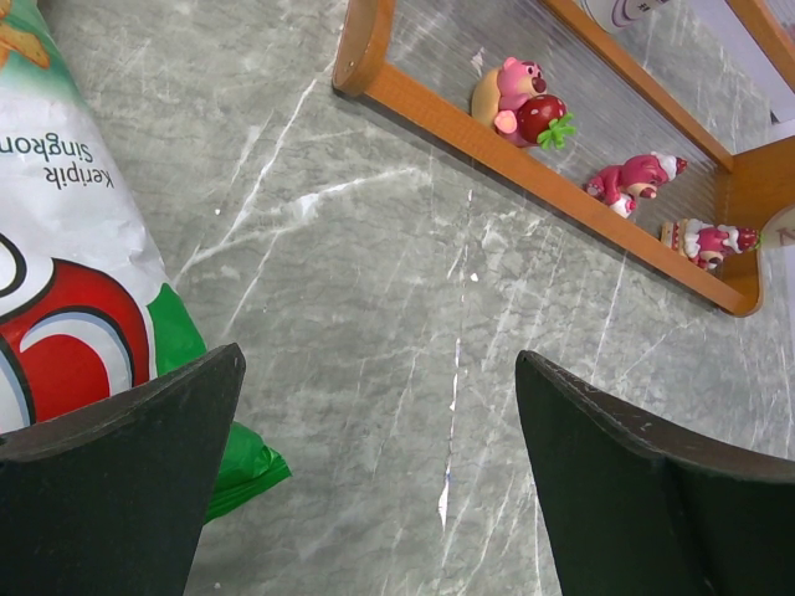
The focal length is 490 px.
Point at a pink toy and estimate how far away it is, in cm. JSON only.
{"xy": [619, 185], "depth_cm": 38.6}
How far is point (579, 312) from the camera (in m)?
0.379
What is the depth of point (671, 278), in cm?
47.4
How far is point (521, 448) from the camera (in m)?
0.322
